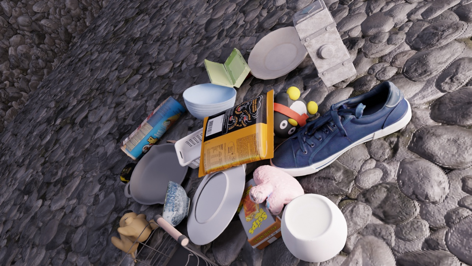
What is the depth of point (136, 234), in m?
0.783
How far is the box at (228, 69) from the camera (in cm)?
102.5
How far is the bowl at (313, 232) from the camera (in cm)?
58.3
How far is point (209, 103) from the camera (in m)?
0.919
